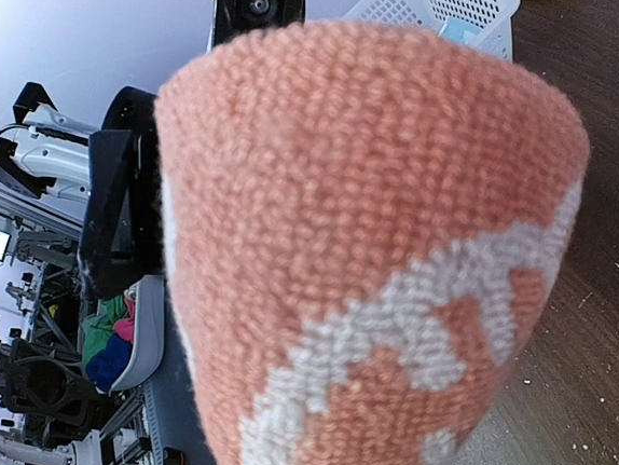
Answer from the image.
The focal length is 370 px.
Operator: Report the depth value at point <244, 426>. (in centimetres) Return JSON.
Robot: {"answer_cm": 6.1}
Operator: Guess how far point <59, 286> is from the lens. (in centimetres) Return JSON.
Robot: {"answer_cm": 356.4}
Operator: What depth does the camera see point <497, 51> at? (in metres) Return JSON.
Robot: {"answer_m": 0.343}
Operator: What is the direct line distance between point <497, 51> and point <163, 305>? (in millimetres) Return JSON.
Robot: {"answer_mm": 754}
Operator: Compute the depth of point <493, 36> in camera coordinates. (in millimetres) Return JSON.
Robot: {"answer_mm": 311}
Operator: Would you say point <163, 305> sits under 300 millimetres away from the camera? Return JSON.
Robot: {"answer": false}
